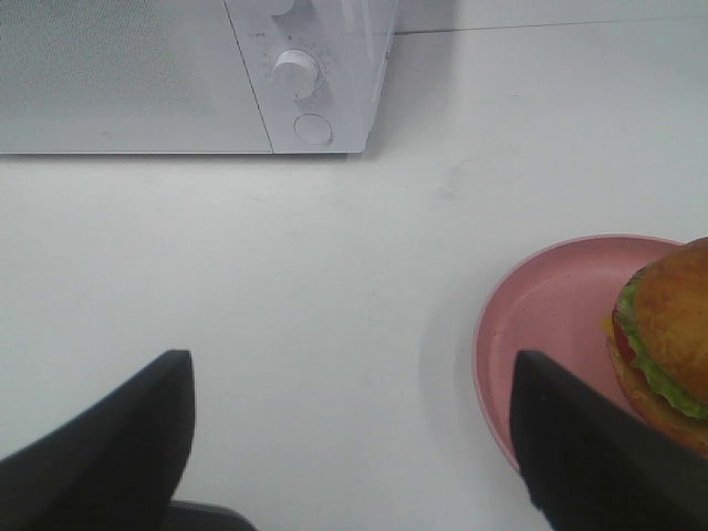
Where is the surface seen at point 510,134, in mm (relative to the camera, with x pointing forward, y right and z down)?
(542, 153, -108)

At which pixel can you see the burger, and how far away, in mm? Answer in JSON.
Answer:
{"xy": [669, 337], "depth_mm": 295}

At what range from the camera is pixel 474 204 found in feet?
1.59

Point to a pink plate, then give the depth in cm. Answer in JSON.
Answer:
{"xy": [542, 321], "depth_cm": 39.6}

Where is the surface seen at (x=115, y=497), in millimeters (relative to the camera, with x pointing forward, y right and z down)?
(81, -35, 37)

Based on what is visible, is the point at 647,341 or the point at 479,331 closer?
the point at 647,341

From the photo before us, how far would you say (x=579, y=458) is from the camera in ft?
0.30

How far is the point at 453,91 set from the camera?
603 mm

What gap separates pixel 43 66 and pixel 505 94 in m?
0.45

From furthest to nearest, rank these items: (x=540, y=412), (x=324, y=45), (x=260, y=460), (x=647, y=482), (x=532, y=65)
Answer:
(x=532, y=65), (x=324, y=45), (x=260, y=460), (x=540, y=412), (x=647, y=482)

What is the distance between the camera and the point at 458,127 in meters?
0.56

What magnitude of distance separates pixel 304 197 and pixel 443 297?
17.4cm

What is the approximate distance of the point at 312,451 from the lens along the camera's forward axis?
359mm

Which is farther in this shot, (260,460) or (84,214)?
(84,214)

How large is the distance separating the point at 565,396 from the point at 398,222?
0.39 metres

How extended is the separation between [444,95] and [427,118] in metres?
0.04

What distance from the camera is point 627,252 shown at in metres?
0.41

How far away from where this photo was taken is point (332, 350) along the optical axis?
407mm

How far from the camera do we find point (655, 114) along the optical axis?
0.53 meters
